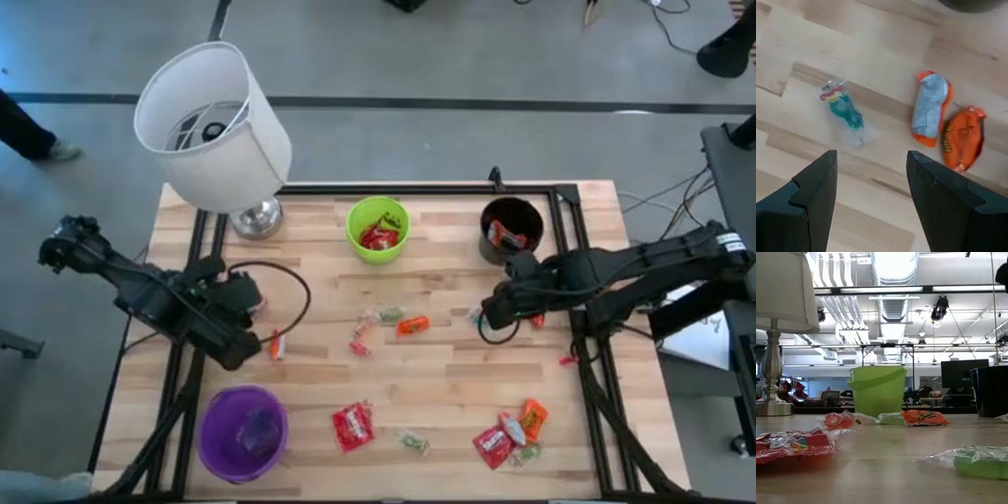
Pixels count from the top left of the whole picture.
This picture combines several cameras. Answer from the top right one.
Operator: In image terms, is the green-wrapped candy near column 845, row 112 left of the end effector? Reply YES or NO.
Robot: YES.
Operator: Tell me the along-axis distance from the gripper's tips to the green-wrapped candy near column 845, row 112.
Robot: Approximately 13.6 cm.
